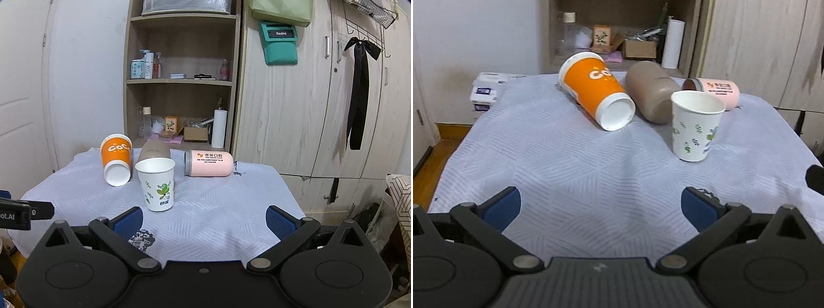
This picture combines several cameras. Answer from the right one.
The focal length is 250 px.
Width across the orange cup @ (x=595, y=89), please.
My estimate is 6.9 cm.
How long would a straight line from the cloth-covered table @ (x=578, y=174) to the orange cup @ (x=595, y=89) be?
About 13.5 cm, straight-line.
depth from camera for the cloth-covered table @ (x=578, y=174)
The camera is 29.7 cm from the cloth-covered table @ (x=578, y=174).
